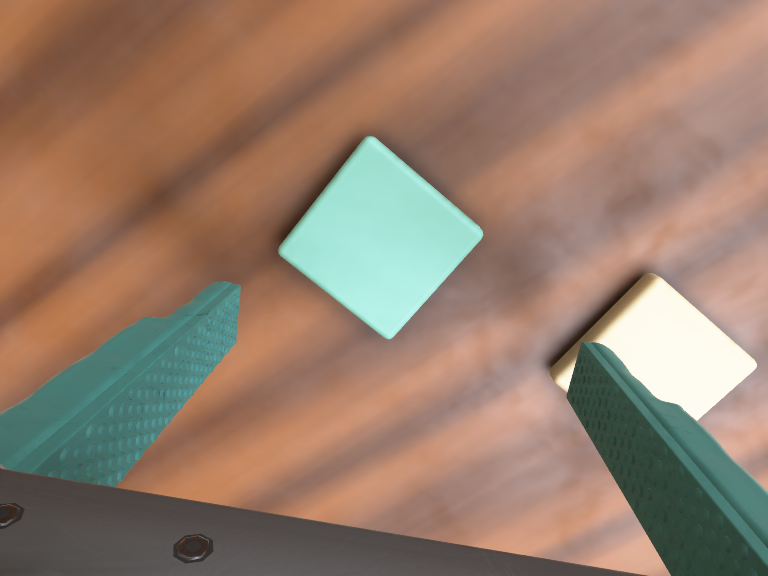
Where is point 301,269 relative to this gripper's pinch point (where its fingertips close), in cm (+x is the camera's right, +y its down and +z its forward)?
(-4.3, -2.8, 1.9)

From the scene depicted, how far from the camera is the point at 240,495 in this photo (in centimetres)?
27.2

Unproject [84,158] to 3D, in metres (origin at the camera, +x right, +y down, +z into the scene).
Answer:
(-0.126, -0.055, 0.228)

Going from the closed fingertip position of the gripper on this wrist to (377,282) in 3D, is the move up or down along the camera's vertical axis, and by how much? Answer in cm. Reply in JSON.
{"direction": "up", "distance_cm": 2.3}

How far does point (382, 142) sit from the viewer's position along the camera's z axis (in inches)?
8.72

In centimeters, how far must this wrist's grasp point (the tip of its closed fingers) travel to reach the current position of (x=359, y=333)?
4.3

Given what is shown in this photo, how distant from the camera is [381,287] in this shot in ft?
0.74

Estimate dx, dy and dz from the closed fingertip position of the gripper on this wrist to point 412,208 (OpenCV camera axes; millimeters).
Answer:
(3, -52, 9)

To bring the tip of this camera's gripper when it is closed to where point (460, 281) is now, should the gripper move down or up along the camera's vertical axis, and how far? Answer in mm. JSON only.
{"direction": "up", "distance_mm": 23}

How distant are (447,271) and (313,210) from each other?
0.06 meters

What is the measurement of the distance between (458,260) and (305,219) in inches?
2.54

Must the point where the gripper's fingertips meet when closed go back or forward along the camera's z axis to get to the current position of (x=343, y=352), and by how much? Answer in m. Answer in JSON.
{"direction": "forward", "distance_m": 0.041}

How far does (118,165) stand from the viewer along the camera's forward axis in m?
0.23

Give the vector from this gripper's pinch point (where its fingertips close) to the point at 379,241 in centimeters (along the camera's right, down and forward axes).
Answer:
(-1.0, -3.9, 1.4)

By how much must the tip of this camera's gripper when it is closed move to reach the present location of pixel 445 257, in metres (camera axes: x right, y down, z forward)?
(0.017, -0.033, 0.014)

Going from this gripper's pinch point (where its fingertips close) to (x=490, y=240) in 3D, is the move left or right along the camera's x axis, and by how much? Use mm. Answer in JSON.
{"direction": "right", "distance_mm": 37}

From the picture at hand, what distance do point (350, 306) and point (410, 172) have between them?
0.199ft

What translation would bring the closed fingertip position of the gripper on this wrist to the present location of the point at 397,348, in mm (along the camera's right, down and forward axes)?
(-2, 7, 39)

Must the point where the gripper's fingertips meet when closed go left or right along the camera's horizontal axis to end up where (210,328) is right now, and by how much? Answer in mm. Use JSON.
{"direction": "left", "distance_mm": 64}

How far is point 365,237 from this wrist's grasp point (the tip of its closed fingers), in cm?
4.6
